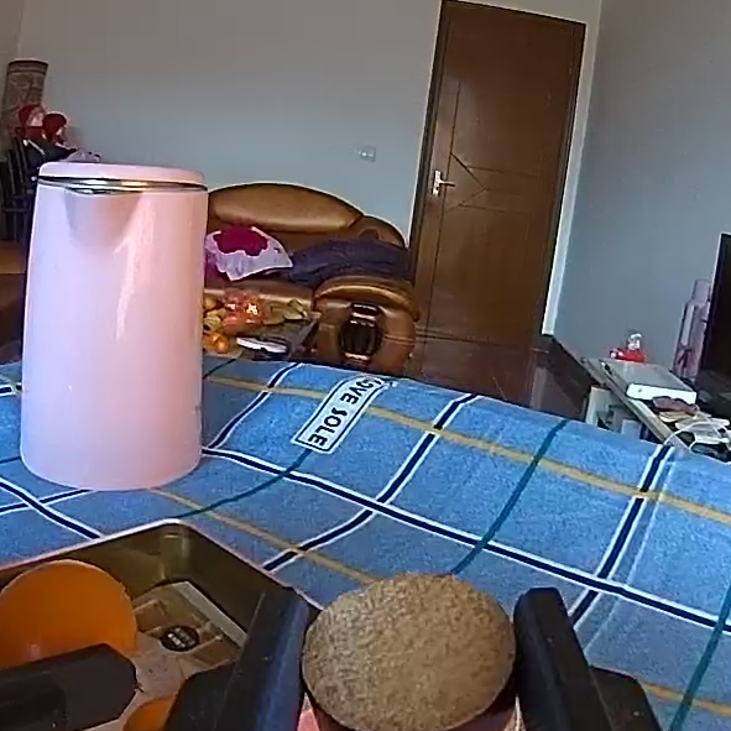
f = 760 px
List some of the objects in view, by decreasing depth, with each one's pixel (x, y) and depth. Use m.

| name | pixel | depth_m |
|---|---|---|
| brown wooden door | [496, 149] | 4.338 |
| pink and white pillow | [234, 254] | 3.519 |
| brown leather sofa | [369, 322] | 3.431 |
| pink kettle | [111, 390] | 0.473 |

